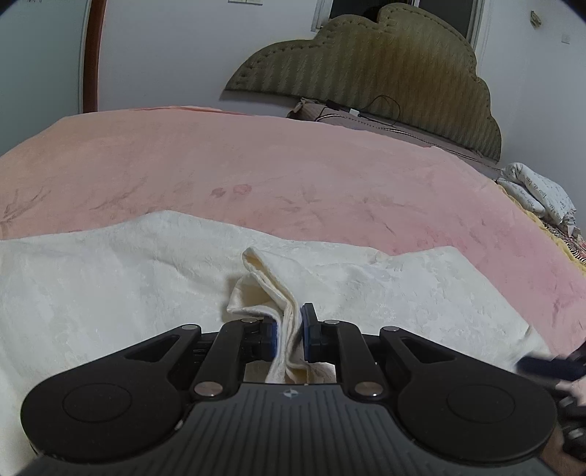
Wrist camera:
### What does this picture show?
A black gripper is pinching a cream-white cloth item that lies on a pink bed in a bedroom.

### Does the spot at pixel (122, 230) lie farther from the camera than the pink bedspread at (293, 172)?
No.

### Let me know whether the cream-white pants at (110, 278) is farther from the camera than 12 cm.
Yes.

### Check the photo: how much farther is the olive padded headboard at (385, 84) than the spot at pixel (120, 85)?
22.7 cm.

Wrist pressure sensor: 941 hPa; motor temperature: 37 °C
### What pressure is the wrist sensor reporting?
941 hPa

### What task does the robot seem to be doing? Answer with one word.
Folding

### Distance from the cream-white pants at (110, 278) to the olive padded headboard at (385, 84)?
146.8 cm.

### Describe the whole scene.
A cream-white piece of fabric, probably a garment, is spread across a pink bed, with a bunched-up part held at the black gripper. An olive headboard with a scalloped edge stands behind the bed. Pale walls fill the background, and a light-coloured bundle sits at the right edge of the bed.

